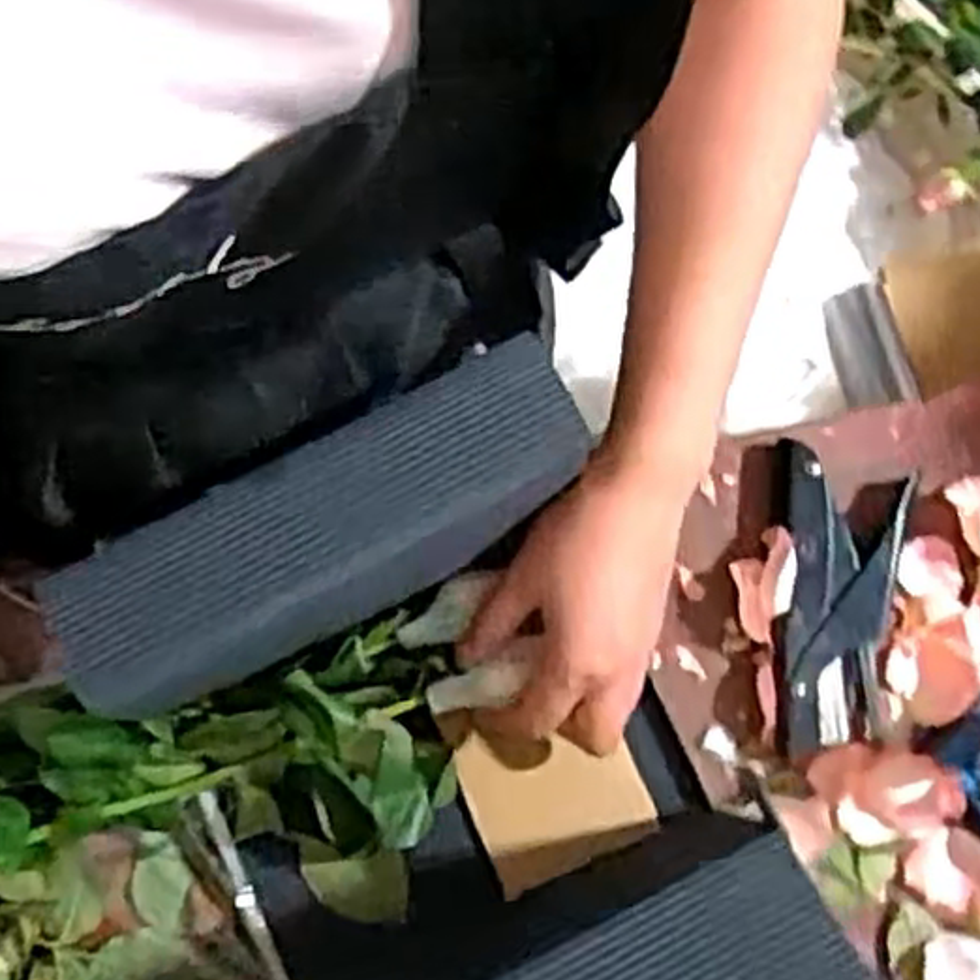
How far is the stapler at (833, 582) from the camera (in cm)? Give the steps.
Opposite edges: (802, 443), (802, 764)
Physical size ≈ 16.6 cm
Size in pixels = 764 − 443 = 321 px
Focal length ≈ 1260 px
Distance from the camera = focal length × physical size ÷ size in pixels = 1260 × 16.6 ÷ 321 = 65.2 cm
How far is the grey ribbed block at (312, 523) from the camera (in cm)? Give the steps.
Opposite edges: (61, 673), (577, 408)
Physical size ≈ 22.4 cm
Size in pixels = √((577 − 61)² + (673 − 408)²) = 580 px
Distance from the camera = focal length × physical size ÷ size in pixels = 1260 × 22.4 ÷ 580 = 48.7 cm
